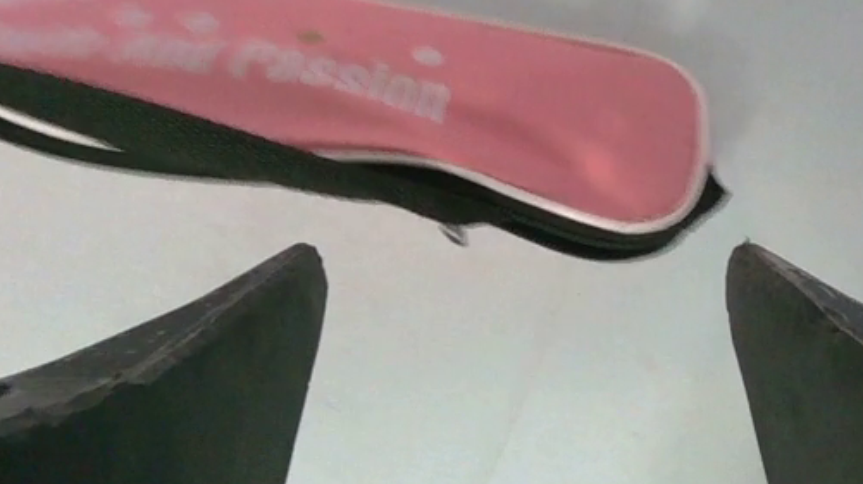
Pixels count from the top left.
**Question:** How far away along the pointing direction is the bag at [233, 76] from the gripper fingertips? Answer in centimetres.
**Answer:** 9

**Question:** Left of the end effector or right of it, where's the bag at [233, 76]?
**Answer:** left

